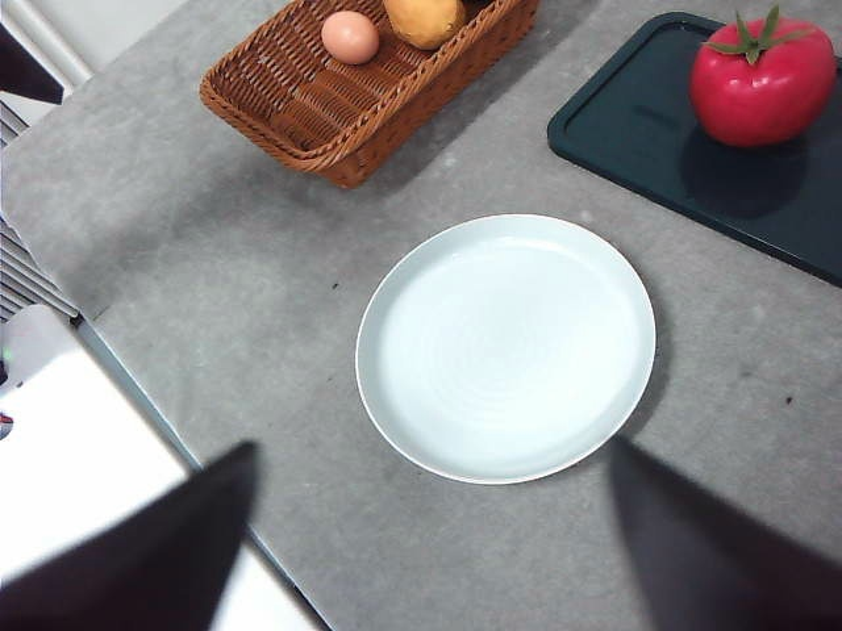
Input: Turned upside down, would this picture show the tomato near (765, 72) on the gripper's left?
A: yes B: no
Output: A
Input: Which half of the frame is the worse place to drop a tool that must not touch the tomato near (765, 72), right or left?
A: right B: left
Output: A
